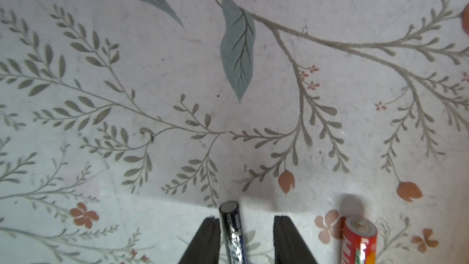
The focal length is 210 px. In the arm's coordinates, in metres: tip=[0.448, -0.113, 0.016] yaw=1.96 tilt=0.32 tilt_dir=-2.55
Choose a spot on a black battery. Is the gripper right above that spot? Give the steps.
Black battery: at (234, 248)
Going straight down, the gripper lands at: (254, 211)
Gap right in the picture ≈ -0.006 m
Gap up in the picture ≈ 0.008 m, ignoring height (the point only appears below the landing spot because of the viewpoint)
Picture right, in the arm's axes = (cos(yaw), sin(yaw)) = (cos(1.96), sin(1.96)) = (-0.379, 0.925)
Picture up, in the arm's axes = (-sin(yaw), cos(yaw)) = (-0.925, -0.379)
Move = gap right * picture right + gap up * picture up = -0.006 * (-0.379, 0.925) + 0.008 * (-0.925, -0.379) = (-0.005, -0.009) m
Goal = tip + move = (0.448, -0.113) + (-0.005, -0.009) = (0.443, -0.122) m
Length of the move = sqrt((-0.005)^2 + (-0.009)^2) = 0.010 m
Lined up (within 0.02 m)? 0.010 < 0.02, so yes
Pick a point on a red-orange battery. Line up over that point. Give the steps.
Red-orange battery: at (358, 258)
Going straight down, the gripper lands at: (254, 211)
Gap right in the picture ≈ 0.047 m
Gap up in the picture ≈ -0.013 m
Picture right, in the arm's axes = (cos(yaw), sin(yaw)) = (cos(1.96), sin(1.96)) = (-0.379, 0.925)
Picture up, in the arm's axes = (-sin(yaw), cos(yaw)) = (-0.925, -0.379)
Move = gap right * picture right + gap up * picture up = 0.047 * (-0.379, 0.925) + (-0.013) * (-0.925, -0.379) = (-0.006, 0.048) m
Goal = tip + move = (0.448, -0.113) + (-0.006, 0.048) = (0.442, -0.065) m
Length of the move = sqrt((-0.006)^2 + 0.048^2) = 0.048 m
Already lined up (within 0.02 m)? 0.048 >= 0.02, so no
